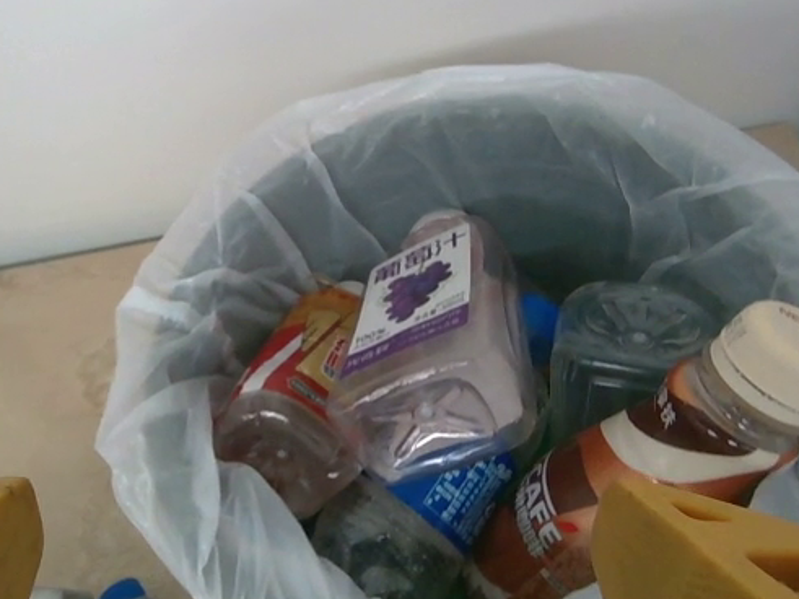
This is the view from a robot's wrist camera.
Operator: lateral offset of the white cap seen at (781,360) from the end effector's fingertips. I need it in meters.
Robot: 0.118 right
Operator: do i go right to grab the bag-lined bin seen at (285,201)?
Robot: no
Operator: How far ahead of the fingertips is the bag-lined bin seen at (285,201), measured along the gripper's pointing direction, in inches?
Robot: 8.9
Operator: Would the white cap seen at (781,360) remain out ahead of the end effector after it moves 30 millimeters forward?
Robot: yes
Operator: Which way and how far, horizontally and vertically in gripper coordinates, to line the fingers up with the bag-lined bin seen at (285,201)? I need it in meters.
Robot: 0.016 left; 0.034 down
